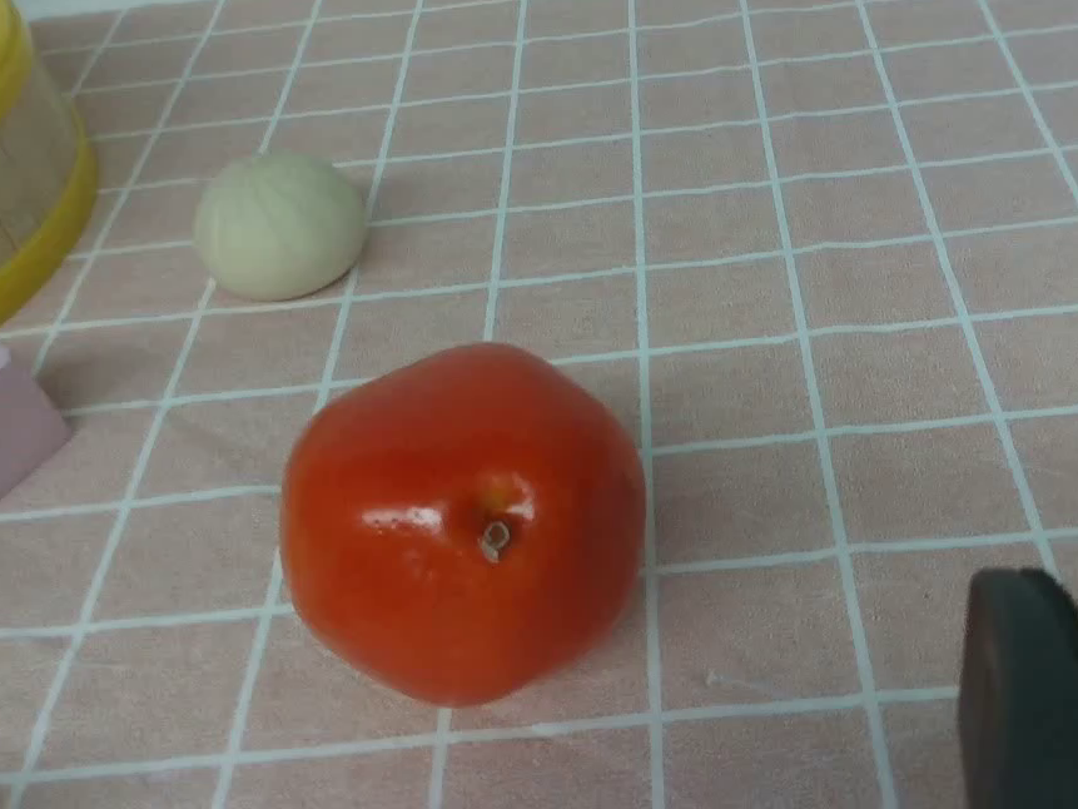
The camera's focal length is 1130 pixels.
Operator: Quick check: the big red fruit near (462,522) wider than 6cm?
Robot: yes
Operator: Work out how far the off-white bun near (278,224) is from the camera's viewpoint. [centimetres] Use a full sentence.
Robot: The off-white bun near (278,224) sits 36.1cm from the camera.
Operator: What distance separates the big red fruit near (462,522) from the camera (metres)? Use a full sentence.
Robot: Measured from the camera, the big red fruit near (462,522) is 0.220m away.
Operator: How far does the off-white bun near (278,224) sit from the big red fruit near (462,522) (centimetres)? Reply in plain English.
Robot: Straight-line distance, the big red fruit near (462,522) to the off-white bun near (278,224): 18.1cm.
